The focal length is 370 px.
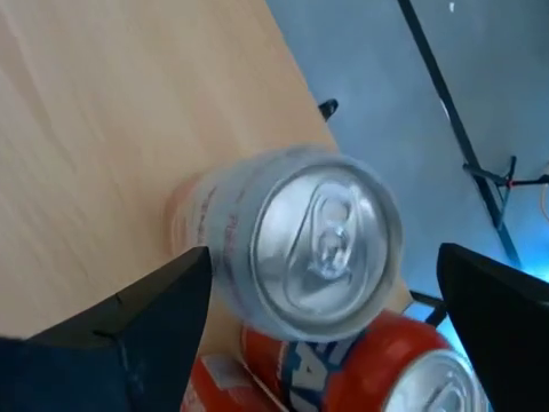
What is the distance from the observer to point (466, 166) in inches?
68.21

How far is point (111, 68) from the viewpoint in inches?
7.66

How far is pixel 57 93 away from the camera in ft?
0.606

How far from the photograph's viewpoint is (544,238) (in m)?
2.005

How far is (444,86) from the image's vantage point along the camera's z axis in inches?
65.81

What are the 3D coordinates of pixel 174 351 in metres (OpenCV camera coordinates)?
(-0.021, 0.031, 0.080)

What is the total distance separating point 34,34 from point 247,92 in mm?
110

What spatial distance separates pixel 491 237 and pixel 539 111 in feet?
2.613

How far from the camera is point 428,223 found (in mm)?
1627

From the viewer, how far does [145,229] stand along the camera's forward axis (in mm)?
202

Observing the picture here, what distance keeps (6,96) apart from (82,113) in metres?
0.032

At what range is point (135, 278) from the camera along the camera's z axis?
0.200 m

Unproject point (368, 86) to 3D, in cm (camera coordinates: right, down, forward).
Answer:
(38.2, -48.3, 148.6)

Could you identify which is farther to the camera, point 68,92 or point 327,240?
point 68,92

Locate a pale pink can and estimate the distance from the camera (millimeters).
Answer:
(312,258), 104 millimeters

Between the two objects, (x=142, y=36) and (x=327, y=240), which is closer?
(x=327, y=240)

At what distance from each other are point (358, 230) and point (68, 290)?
152 mm
